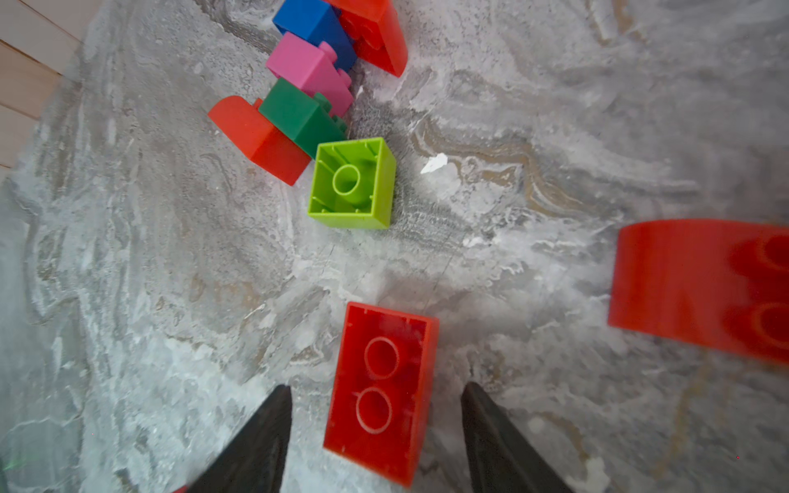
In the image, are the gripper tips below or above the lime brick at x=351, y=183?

below

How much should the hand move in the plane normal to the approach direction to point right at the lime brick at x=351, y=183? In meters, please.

left: 0.013 m, up: 0.055 m

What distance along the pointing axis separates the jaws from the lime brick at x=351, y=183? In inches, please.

2.3 in

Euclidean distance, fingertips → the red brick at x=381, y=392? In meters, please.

0.003 m

